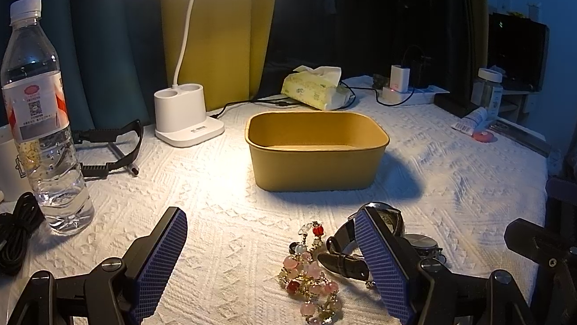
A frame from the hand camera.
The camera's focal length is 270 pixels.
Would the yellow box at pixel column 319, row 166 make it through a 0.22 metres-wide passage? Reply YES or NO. YES
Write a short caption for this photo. Two gripper jaws reach toward jewelry and a watch on a white cloth, with an open container behind them.
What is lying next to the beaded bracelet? A dark-strapped watch
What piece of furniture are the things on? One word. Table
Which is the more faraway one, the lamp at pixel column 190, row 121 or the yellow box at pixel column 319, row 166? the lamp
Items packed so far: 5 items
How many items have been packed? So far, 5 items have been packed.
